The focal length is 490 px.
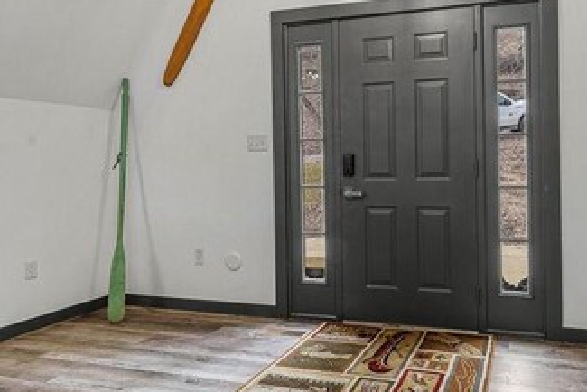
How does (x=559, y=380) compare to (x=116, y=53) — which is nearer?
(x=559, y=380)

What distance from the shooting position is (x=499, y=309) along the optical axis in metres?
2.93

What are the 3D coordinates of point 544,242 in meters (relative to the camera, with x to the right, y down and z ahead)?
(1.51, 0.29, 2.73)

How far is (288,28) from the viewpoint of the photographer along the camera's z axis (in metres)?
3.48

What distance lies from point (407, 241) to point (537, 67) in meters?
1.37

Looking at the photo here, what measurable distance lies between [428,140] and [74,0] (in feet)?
8.03

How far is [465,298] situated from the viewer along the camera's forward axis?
9.87ft

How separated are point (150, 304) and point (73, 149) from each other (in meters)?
1.29

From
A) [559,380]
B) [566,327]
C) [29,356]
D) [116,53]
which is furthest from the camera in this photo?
[116,53]

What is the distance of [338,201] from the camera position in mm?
3386

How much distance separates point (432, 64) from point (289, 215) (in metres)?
1.44

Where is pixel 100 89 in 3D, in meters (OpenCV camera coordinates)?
(-1.37, -0.82, 4.06)

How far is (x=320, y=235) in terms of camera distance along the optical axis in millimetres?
3524

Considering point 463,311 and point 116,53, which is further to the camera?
point 116,53

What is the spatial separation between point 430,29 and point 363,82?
0.56 meters

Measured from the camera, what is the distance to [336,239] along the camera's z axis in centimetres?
342

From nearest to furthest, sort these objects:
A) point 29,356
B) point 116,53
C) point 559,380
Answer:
point 559,380, point 29,356, point 116,53

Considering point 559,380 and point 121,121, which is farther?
point 121,121

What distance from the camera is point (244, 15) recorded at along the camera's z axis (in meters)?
3.62

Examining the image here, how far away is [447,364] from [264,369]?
97cm

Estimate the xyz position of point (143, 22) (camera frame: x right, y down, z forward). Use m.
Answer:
(-1.07, -1.32, 3.99)

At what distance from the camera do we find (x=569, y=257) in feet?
8.74

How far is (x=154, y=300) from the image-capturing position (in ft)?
13.6
